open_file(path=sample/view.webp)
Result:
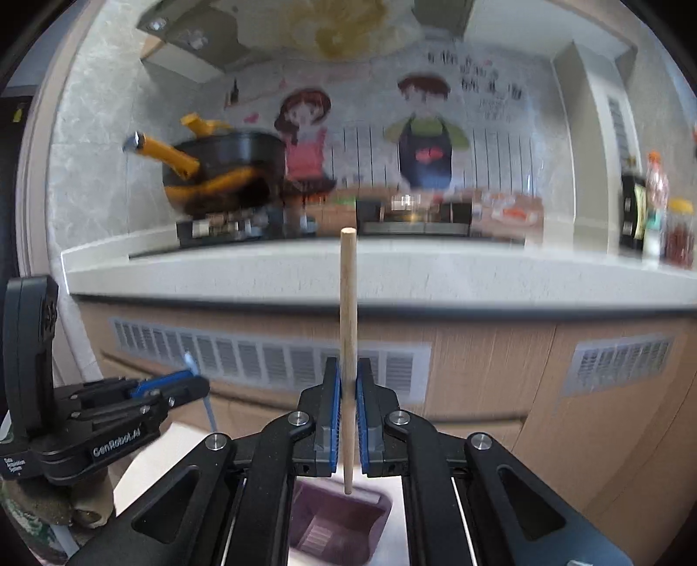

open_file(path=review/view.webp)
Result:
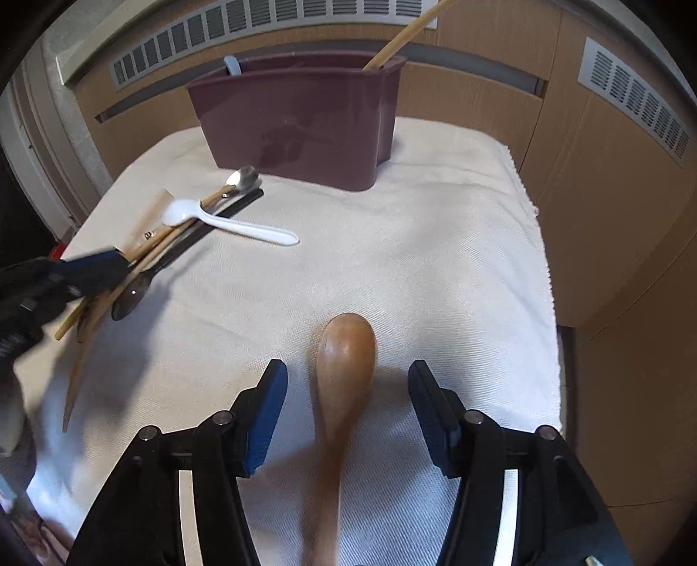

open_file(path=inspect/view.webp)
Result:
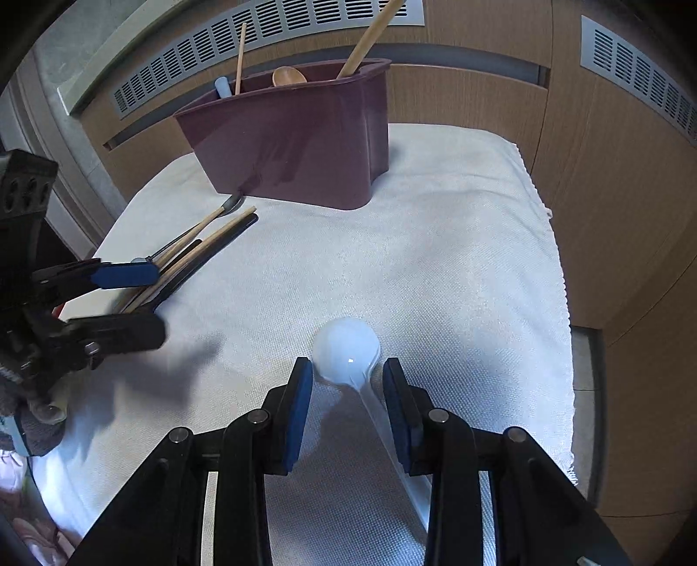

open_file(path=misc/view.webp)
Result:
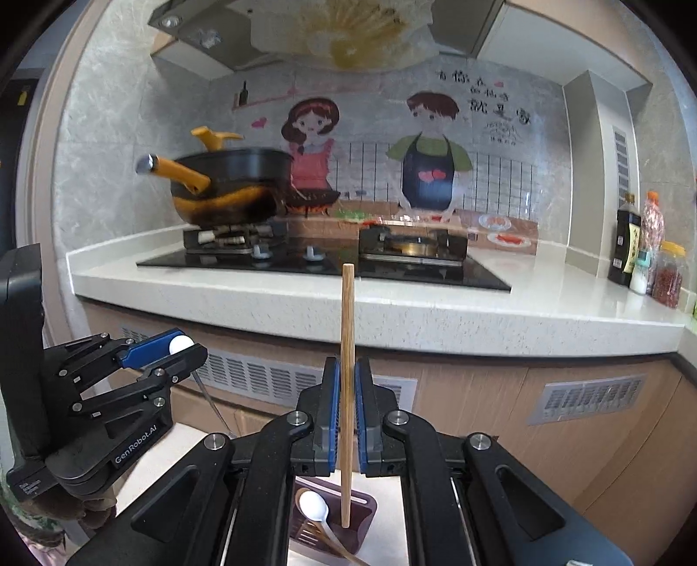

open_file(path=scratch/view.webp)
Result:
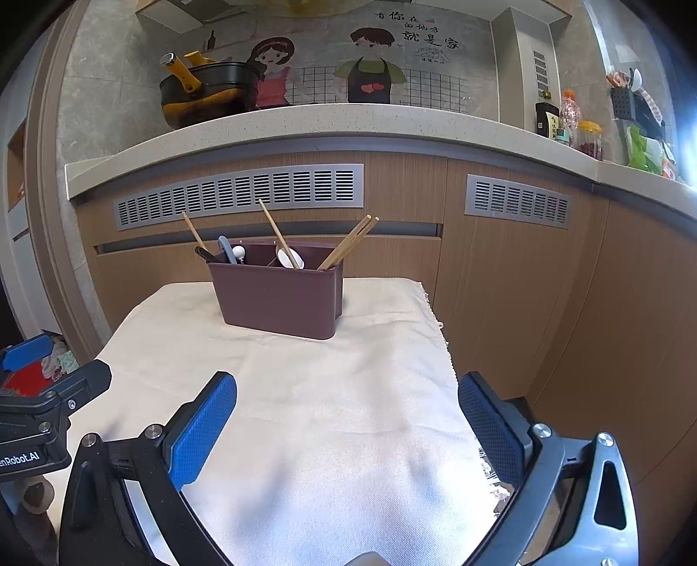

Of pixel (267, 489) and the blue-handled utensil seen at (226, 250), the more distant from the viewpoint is the blue-handled utensil seen at (226, 250).
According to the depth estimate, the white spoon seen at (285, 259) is 35.7 cm from the camera.
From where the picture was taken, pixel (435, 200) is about 45.1 cm away.
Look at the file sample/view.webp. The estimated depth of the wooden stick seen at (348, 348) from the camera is 10.6 cm.
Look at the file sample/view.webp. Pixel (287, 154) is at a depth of 77.9 cm.
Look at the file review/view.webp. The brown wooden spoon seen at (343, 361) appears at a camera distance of 12.7 cm.
